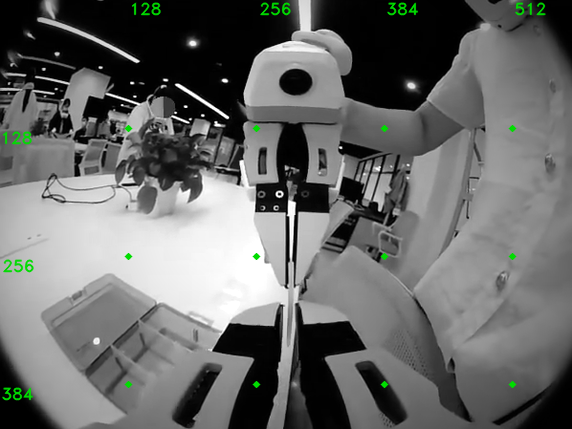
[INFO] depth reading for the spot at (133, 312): 0.187 m
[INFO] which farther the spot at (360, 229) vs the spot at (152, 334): The spot at (360, 229)
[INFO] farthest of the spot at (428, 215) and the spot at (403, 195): The spot at (403, 195)
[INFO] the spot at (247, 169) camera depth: 0.138 m
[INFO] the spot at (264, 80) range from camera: 0.114 m
